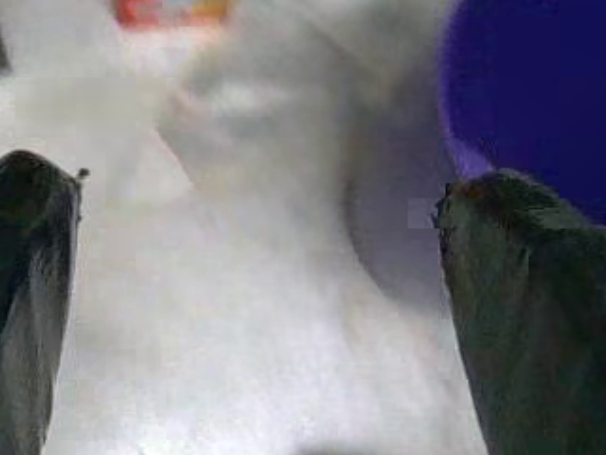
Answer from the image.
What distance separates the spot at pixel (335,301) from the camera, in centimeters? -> The camera is 71.5 cm from the spot at pixel (335,301).
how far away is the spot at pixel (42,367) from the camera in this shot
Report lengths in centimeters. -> 7.8 cm or so.
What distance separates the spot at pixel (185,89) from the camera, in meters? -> 0.714 m or so.
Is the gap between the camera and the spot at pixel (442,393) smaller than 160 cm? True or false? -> true
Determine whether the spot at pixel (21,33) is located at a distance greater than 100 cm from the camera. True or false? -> false
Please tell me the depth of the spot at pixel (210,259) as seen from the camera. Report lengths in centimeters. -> Roughly 69.0 cm.
